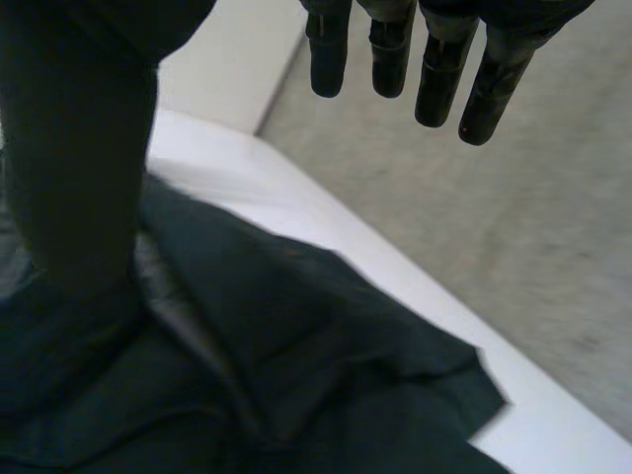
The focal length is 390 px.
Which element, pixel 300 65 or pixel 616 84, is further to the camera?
pixel 300 65

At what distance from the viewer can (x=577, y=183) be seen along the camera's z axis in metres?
0.55

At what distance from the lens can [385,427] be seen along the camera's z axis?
23.8 cm

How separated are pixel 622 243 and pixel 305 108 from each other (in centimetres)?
63.4

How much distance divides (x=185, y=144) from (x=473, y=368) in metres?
0.54

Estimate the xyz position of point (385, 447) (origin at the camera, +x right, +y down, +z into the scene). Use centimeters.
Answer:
(4.3, 12.5, 22.6)

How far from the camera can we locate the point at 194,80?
0.77 m

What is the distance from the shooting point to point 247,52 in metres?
0.81

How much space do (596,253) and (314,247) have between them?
1.475 feet

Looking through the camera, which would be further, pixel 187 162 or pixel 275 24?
pixel 275 24

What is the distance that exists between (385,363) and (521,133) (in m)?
0.49

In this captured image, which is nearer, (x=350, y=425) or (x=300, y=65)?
(x=350, y=425)

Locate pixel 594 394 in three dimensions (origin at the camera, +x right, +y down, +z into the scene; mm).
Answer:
(389, 221, 530)

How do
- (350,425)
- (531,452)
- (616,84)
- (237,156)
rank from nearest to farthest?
(350,425) < (531,452) < (616,84) < (237,156)

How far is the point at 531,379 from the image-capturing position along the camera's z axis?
0.52 m

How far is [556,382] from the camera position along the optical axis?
55.7cm

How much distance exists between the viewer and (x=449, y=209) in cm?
66.4

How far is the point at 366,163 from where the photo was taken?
2.525 ft

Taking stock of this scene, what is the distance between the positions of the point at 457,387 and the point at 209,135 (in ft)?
2.04

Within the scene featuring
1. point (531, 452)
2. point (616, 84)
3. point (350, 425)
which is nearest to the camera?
point (350, 425)

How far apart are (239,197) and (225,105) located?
1.196 ft

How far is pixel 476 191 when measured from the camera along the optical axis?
638mm

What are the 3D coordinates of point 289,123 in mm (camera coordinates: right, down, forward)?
(-53, -255, 905)
